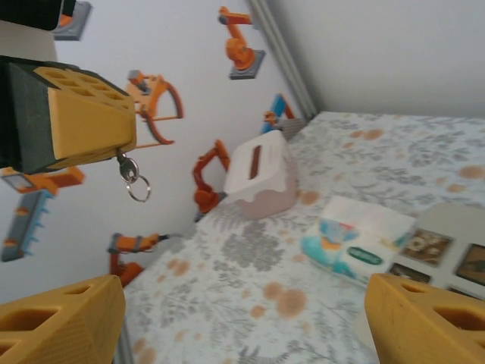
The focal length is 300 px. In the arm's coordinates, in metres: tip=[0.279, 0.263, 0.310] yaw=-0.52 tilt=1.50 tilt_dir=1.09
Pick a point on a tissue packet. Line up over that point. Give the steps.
Tissue packet: pixel (354, 240)
Where the gripper would land: below the picture
Gap right in the picture ≈ 0.033 m
Gap up in the picture ≈ 0.225 m
Picture right, in the arm's axes = (cos(yaw), sin(yaw)) = (cos(-0.52), sin(-0.52)) = (0.868, -0.497)
Picture up, in the arm's axes = (-sin(yaw), cos(yaw)) = (0.497, 0.868)
Move = gap right × picture right + gap up × picture up = 0.033 × (0.868, -0.497) + 0.225 × (0.497, 0.868) = (0.140, 0.179) m
New position = tip + move = (0.279, 0.263) + (0.140, 0.179) = (0.419, 0.442) m
Distance to move = √(0.140² + 0.179²) = 0.227 m
Lined up before moving (within 0.02 m)? 0.227 ≥ 0.02, so no
